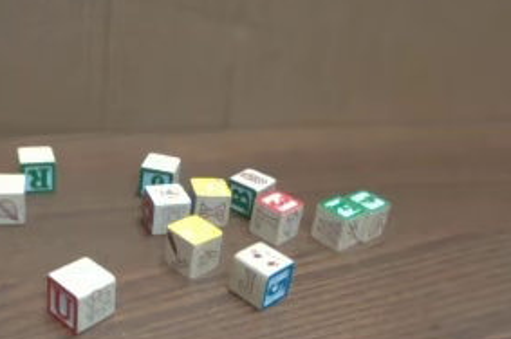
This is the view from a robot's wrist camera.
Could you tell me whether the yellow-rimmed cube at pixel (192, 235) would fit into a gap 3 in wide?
Yes.
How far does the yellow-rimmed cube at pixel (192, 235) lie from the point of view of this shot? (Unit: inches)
I'd say 16.4 in.
